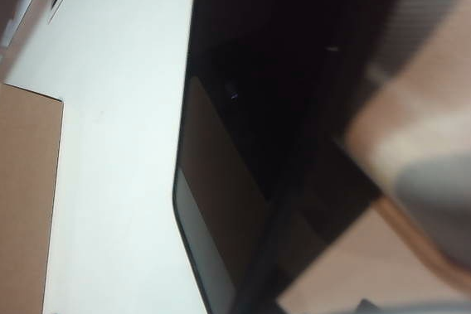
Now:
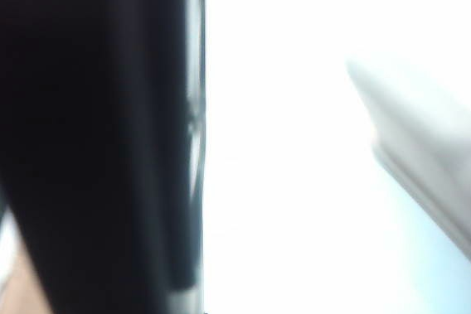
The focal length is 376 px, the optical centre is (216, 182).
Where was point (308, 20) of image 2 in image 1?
out of view
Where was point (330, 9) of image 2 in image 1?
out of view
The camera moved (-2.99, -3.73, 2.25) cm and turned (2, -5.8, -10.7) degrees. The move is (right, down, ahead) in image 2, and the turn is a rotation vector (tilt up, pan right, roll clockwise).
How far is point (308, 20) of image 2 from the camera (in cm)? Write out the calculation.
In image 1: out of view, so can't triangulate
Depth by eye ≈ 24.6 cm
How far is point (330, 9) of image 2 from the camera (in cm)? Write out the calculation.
In image 1: out of view, so can't triangulate
Depth by eye ≈ 23.2 cm
